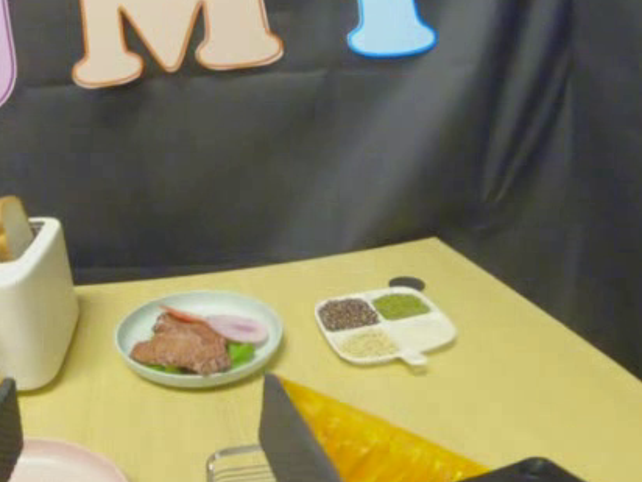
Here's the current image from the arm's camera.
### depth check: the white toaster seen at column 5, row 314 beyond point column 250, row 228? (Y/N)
N

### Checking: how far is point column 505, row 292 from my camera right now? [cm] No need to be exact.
about 72 centimeters

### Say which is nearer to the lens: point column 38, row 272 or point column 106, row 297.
point column 38, row 272

